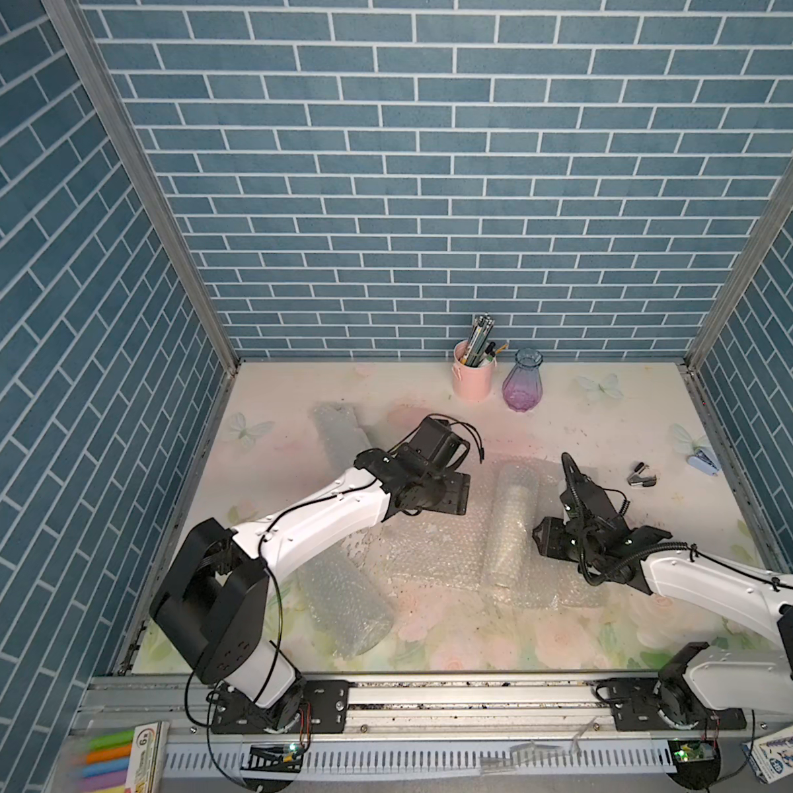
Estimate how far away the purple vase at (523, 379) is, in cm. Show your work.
True size ~ 15.2 cm
Edge pixels: (523, 346), (523, 412)
Apparent size = 412 - 346 = 66 px
Focal length ~ 490 px
Depth = focal length * true size / apparent size = 490 * 15.2 / 66 = 112.8 cm
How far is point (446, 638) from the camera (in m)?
0.822
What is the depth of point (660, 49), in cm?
75.9
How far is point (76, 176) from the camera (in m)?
0.749
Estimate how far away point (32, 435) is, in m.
0.668
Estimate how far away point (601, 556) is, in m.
0.677
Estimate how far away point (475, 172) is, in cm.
90.2
